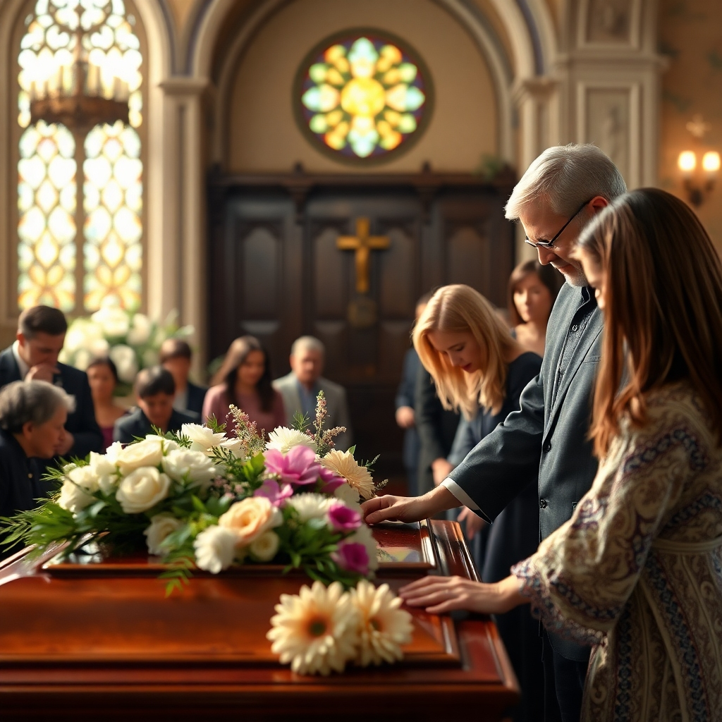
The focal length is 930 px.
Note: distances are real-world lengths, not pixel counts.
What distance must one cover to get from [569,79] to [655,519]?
7670 millimetres

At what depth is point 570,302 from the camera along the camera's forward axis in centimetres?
231

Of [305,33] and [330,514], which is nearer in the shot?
[330,514]

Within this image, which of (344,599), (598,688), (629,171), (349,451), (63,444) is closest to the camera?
(344,599)

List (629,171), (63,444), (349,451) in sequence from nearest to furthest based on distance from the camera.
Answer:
1. (349,451)
2. (63,444)
3. (629,171)

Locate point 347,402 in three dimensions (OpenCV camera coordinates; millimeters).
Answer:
(-133, 422, 9547)

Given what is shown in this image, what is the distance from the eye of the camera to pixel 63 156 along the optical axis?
9.33 m

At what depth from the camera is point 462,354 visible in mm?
3293

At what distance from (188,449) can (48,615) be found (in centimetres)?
46

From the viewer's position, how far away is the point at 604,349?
61.1 inches

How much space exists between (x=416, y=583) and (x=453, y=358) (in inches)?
69.9

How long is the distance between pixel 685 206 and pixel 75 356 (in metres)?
5.47

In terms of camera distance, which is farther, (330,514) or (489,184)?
(489,184)

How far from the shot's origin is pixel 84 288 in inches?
368

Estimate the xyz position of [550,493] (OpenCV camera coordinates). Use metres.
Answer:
(0.43, 0.30, 2.10)

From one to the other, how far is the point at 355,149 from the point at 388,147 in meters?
0.34

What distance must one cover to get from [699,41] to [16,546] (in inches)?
319

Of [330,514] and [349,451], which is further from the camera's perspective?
[349,451]

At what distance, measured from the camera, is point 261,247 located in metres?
9.55

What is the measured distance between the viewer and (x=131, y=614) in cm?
143

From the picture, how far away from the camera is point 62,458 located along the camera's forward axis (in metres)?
1.88

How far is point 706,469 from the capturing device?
1536 mm

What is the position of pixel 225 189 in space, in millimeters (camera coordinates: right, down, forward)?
(-1353, -1720, 9352)
